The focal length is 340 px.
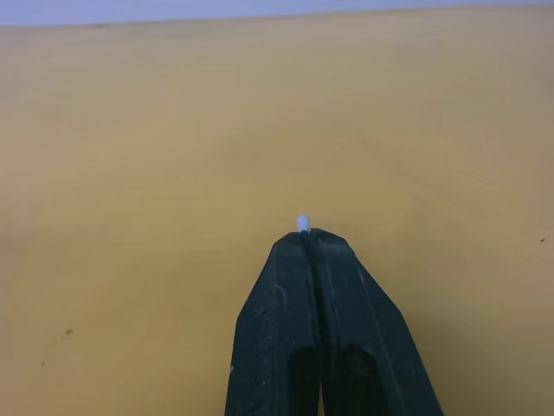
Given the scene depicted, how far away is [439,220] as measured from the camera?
4.72 inches

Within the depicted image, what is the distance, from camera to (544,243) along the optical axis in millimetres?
112

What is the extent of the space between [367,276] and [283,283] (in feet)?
0.06

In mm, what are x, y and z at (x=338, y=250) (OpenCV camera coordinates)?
(15, 11, 80)

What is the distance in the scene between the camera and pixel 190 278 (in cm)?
10.6

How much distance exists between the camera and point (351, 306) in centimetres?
6.4

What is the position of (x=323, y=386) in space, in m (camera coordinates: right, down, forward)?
(0.009, 0.034, 0.063)

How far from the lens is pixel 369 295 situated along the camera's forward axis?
6.7cm

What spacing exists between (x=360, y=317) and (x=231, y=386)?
26 millimetres

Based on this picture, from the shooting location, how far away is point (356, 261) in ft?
0.25

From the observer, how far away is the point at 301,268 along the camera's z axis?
0.07 meters

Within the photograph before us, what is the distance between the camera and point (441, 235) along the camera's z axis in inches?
4.53

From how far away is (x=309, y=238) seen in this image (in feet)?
0.28

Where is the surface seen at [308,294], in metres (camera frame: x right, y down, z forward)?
(0.006, 0.018, 0.068)
